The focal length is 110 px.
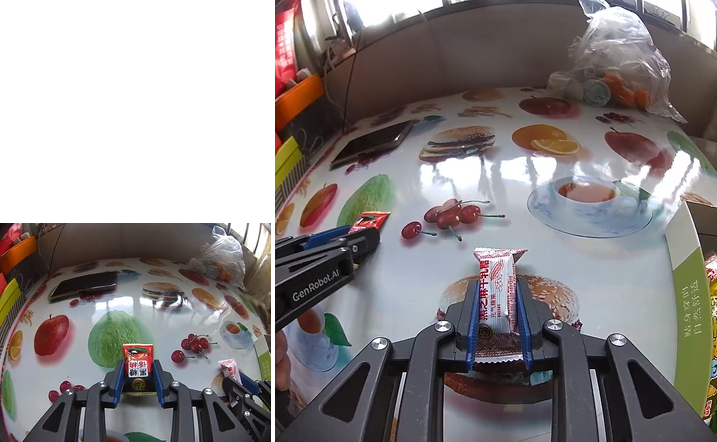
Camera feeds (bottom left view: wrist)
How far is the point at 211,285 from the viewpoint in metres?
0.250

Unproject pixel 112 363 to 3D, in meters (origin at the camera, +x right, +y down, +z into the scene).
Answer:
(-0.028, 0.037, 0.127)

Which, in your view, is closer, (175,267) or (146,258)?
(175,267)

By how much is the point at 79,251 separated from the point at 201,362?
47.6 cm

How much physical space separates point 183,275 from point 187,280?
2.8 cm

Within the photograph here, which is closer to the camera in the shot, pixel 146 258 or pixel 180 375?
pixel 180 375

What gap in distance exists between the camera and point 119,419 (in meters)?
0.091

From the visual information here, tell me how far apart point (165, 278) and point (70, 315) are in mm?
223

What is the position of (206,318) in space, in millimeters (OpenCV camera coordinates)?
(129, -26, 172)

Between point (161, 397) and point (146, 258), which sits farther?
point (146, 258)

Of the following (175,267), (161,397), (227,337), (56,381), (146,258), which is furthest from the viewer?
(146,258)

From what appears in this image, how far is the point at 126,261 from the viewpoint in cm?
30.0

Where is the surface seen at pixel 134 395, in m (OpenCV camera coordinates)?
(-0.001, 0.064, 0.100)

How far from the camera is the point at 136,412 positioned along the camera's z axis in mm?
97

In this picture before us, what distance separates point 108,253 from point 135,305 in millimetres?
295

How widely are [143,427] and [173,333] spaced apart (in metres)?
0.129

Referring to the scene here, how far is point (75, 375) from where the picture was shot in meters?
0.116

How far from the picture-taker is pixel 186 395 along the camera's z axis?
0.202 ft

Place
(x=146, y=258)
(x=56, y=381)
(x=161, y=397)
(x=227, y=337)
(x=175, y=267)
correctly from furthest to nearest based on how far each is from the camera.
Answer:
(x=146, y=258), (x=175, y=267), (x=227, y=337), (x=56, y=381), (x=161, y=397)

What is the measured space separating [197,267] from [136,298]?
0.264 m

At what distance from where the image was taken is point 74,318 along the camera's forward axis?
0.542ft

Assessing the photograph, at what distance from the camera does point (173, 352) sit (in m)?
0.136

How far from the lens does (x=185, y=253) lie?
0.316 meters
